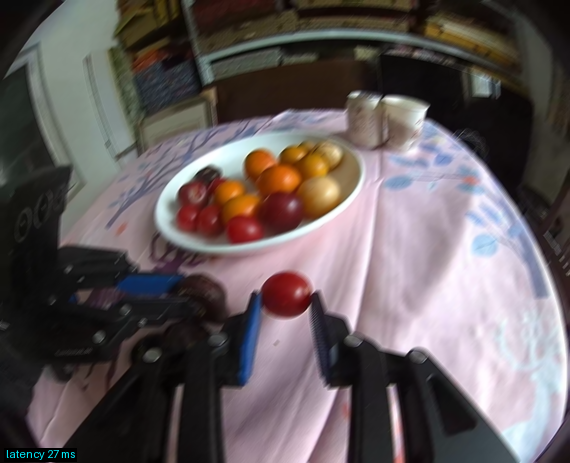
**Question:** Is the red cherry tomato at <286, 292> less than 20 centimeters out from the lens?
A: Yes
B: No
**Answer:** A

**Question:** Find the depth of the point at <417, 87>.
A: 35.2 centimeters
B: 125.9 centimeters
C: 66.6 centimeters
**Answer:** C

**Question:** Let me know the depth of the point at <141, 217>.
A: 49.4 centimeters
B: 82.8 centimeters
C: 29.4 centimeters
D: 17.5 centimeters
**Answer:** C

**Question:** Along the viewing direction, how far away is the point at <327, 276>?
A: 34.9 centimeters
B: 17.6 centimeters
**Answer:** B

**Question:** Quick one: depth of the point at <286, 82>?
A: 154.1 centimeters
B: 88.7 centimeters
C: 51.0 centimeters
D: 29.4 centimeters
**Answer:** B

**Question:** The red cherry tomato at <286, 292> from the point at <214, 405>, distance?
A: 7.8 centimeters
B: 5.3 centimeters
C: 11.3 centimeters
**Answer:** A

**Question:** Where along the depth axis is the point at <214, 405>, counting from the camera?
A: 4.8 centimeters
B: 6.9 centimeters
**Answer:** A

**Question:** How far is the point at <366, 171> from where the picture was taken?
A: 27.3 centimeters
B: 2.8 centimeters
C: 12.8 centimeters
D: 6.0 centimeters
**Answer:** A

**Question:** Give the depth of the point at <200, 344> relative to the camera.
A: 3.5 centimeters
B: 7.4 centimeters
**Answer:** B

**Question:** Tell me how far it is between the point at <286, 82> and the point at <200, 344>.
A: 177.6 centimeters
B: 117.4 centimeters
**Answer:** B

